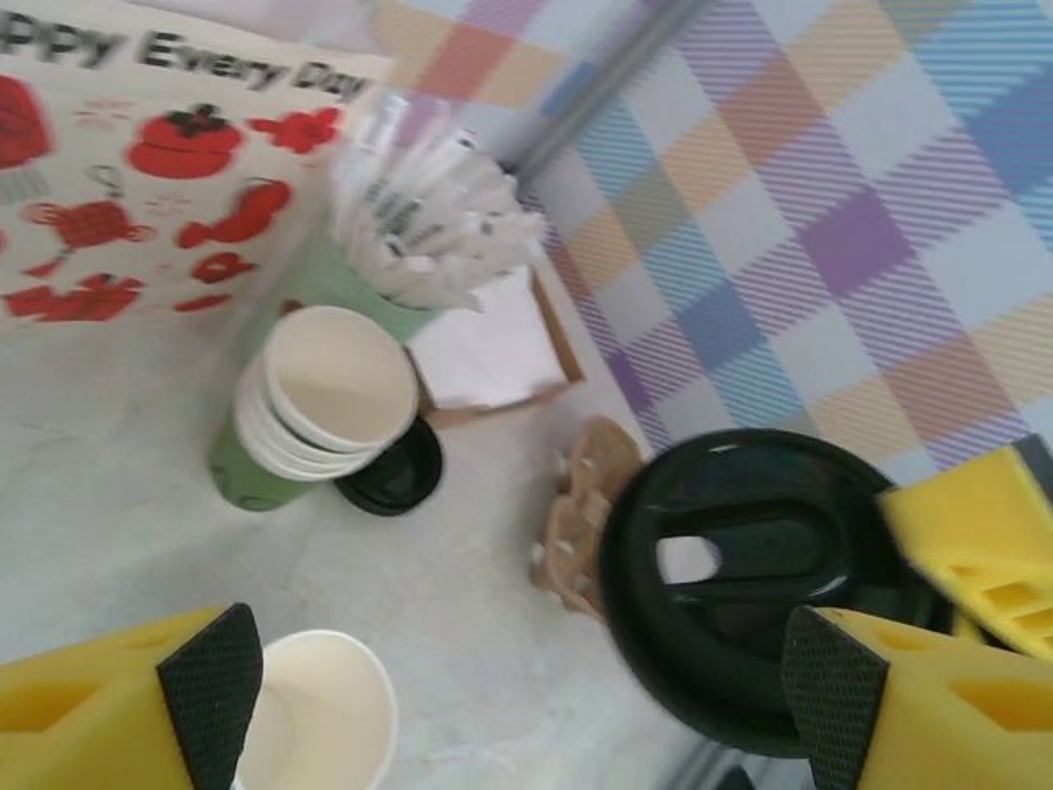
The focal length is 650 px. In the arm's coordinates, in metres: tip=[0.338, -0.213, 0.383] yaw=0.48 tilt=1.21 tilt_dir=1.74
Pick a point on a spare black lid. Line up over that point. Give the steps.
Spare black lid: pixel (392, 473)
Where the gripper would land: below the image
Error right in the image ~ 0.142 m
Error up in the image ~ 0.232 m
Image right, in the arm's axes = (cos(yaw), sin(yaw)) = (cos(0.48), sin(0.48)) = (0.887, 0.462)
Image up, in the arm's axes = (-sin(yaw), cos(yaw)) = (-0.462, 0.887)
Move = error right * image right + error up * image up = 0.142 * (0.887, 0.462) + 0.232 * (-0.462, 0.887) = (0.019, 0.271) m
Goal = tip + move = (0.338, -0.213) + (0.019, 0.271) = (0.357, 0.058) m
Distance to move = sqrt(0.019**2 + 0.271**2) = 0.272 m
Lined up to begin with (within 0.02 m)? 0.272 >= 0.02, so no
